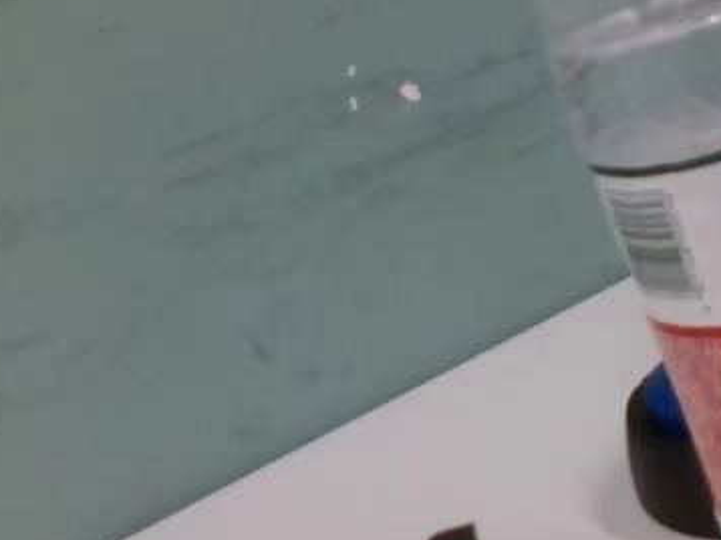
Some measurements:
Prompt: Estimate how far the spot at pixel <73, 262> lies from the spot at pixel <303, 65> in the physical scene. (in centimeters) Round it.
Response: 12 centimeters

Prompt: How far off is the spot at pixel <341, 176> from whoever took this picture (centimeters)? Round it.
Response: 52 centimeters

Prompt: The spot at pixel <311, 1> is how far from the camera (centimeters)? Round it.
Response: 51 centimeters

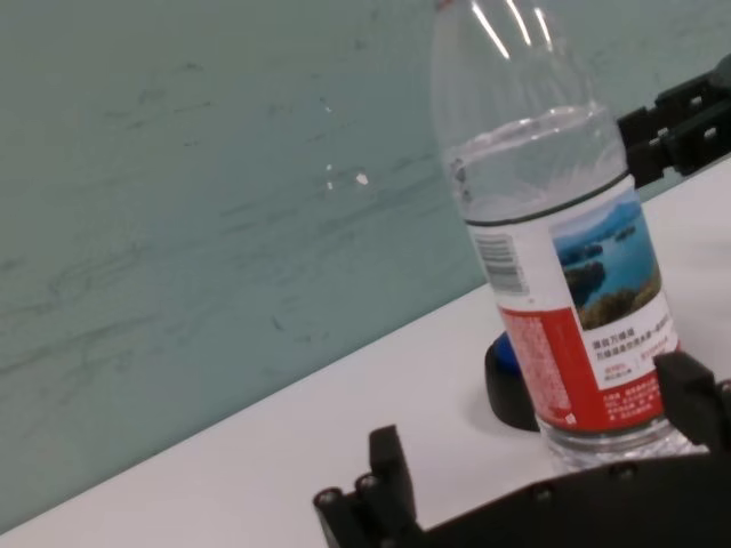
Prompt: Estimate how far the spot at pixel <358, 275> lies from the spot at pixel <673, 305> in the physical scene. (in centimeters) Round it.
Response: 23 centimeters

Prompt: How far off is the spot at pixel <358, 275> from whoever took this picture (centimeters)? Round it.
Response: 54 centimeters

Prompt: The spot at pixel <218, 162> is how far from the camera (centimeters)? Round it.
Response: 49 centimeters

